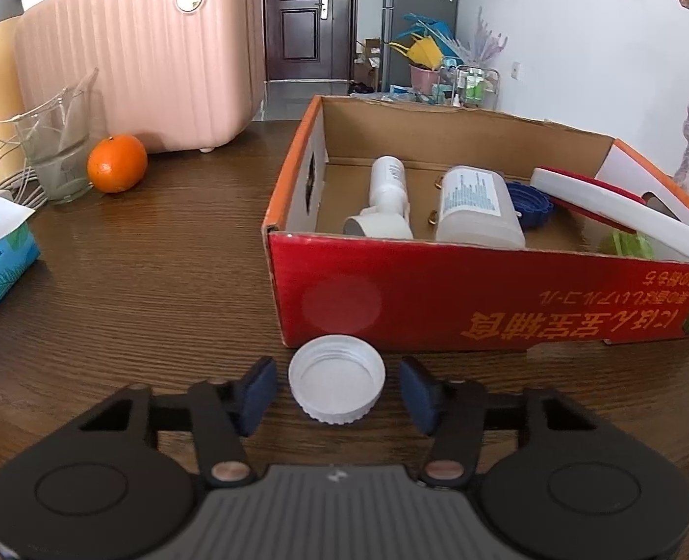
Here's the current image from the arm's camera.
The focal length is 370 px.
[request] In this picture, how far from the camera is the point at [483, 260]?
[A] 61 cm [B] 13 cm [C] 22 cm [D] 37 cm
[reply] [B] 13 cm
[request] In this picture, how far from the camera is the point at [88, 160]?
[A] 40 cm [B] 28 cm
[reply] [B] 28 cm
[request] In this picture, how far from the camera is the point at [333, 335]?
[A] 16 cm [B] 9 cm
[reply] [A] 16 cm
